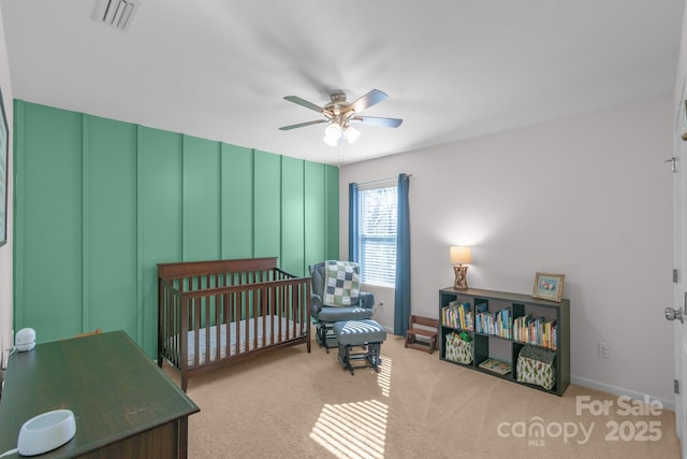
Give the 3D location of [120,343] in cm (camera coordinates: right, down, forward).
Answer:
(-115, 59, 164)

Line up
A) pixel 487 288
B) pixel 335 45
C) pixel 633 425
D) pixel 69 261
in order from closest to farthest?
1. pixel 335 45
2. pixel 633 425
3. pixel 69 261
4. pixel 487 288

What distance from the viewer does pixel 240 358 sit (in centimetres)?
299

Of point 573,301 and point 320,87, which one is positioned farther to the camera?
point 573,301

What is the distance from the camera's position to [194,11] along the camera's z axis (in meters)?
1.51

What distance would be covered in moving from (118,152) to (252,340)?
7.21 feet

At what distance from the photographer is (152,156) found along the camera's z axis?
3150 millimetres

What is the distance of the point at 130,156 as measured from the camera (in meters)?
3.02

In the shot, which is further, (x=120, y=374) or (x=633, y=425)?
(x=633, y=425)

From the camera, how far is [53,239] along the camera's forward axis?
2619mm

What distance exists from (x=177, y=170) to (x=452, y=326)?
130 inches

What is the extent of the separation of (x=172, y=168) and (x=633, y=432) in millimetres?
4380

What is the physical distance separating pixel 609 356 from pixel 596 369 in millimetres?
162

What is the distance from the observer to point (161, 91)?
2.34 m

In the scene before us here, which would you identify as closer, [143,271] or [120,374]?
[120,374]

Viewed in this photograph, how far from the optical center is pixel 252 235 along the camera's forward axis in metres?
3.92

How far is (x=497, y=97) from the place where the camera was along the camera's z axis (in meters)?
2.46

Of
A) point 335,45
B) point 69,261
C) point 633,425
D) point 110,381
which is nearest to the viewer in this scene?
point 110,381

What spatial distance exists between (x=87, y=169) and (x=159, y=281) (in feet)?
3.89

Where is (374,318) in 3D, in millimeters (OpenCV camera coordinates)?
(436, 1270, 4508)

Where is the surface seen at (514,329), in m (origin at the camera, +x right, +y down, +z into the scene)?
(1.55, 0.90, 2.86)

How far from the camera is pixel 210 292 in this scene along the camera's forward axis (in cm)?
283

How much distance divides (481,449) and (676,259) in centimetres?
173
